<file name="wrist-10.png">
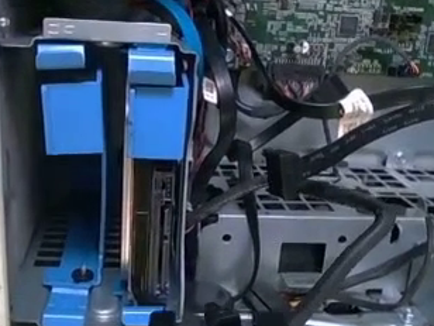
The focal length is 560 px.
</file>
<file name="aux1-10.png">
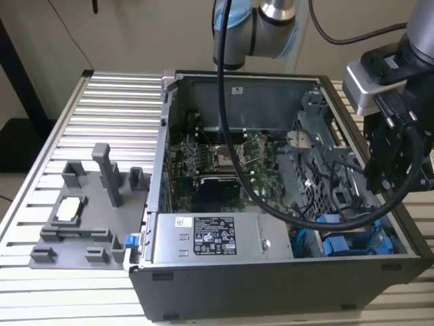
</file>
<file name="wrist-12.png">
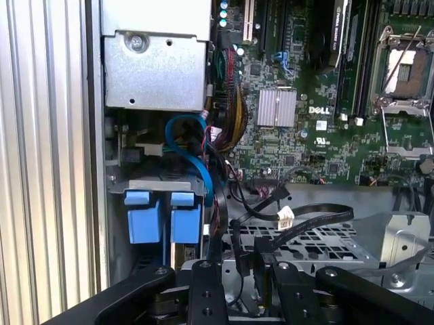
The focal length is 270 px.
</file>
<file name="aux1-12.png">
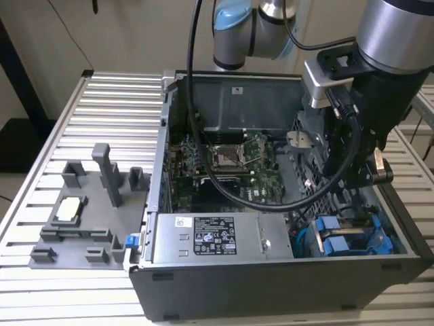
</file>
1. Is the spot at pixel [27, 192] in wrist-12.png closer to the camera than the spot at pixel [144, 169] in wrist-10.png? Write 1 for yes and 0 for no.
0
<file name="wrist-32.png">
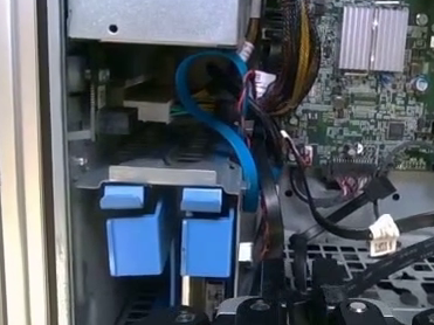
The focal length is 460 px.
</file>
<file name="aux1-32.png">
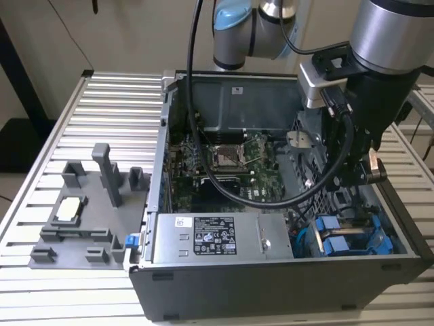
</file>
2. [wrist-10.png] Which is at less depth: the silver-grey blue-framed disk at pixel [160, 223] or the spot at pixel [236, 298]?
silver-grey blue-framed disk at pixel [160, 223]
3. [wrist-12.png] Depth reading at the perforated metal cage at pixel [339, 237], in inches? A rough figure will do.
13
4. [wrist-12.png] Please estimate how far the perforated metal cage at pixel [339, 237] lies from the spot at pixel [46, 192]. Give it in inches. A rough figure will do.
15
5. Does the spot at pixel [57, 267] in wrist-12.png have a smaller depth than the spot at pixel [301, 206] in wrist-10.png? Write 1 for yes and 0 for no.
0
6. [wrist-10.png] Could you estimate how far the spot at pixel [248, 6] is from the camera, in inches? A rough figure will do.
13
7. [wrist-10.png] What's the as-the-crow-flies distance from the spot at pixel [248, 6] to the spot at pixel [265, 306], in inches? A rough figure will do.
7
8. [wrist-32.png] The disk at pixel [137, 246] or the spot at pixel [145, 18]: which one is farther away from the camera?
disk at pixel [137, 246]
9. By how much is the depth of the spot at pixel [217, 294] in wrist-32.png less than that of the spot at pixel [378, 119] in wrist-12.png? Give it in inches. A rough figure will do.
5
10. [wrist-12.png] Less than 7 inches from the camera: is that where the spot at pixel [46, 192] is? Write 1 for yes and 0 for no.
0
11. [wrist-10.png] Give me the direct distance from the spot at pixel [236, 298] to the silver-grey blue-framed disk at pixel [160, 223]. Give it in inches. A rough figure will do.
3
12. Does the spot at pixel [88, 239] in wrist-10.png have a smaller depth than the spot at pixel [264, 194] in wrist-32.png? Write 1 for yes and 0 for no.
0
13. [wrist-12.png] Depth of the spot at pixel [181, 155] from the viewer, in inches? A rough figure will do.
10
